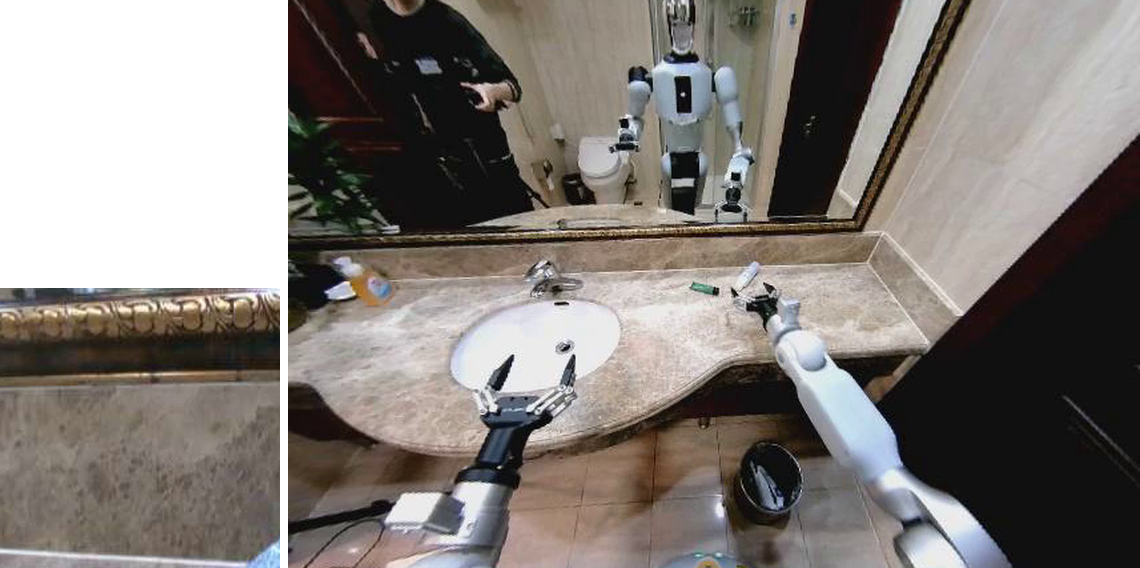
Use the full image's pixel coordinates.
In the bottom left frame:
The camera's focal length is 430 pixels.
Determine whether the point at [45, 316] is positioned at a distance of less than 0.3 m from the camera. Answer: nope
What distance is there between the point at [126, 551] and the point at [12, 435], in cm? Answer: 13.4 cm
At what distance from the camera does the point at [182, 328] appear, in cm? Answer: 34.6 cm
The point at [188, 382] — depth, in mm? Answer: 361 mm
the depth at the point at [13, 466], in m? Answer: 0.417 m
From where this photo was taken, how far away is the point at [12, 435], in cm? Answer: 41.2 cm
